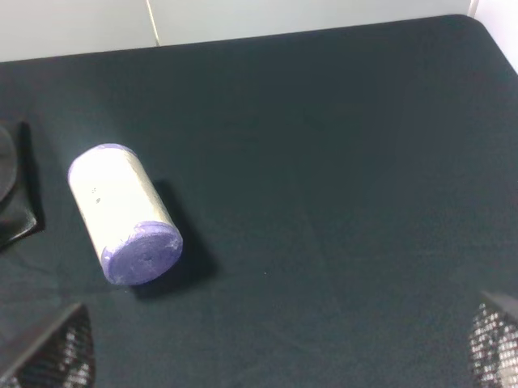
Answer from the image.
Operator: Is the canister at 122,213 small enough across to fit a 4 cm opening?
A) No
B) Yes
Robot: A) No
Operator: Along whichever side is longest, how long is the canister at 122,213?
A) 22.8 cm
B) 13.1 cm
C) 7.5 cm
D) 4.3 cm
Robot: B) 13.1 cm
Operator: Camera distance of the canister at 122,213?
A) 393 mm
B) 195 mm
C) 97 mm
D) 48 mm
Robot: A) 393 mm
